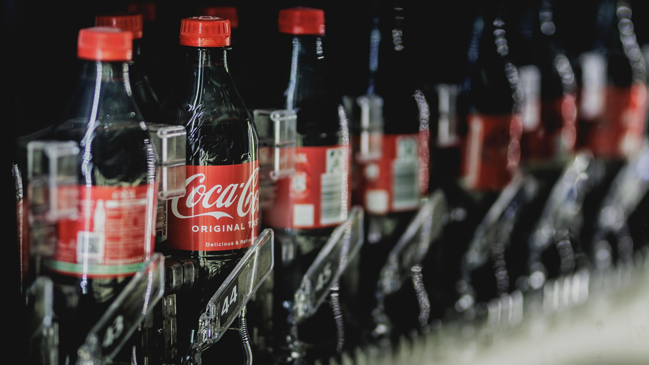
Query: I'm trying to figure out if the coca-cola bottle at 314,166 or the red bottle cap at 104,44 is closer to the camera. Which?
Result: The red bottle cap
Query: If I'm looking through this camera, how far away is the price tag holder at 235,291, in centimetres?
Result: 66.3 cm
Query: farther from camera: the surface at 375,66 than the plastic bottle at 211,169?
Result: Yep
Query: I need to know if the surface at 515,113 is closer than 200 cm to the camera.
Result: Yep
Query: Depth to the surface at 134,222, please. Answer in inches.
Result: 24.1 in
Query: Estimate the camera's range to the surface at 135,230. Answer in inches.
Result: 24.1 in
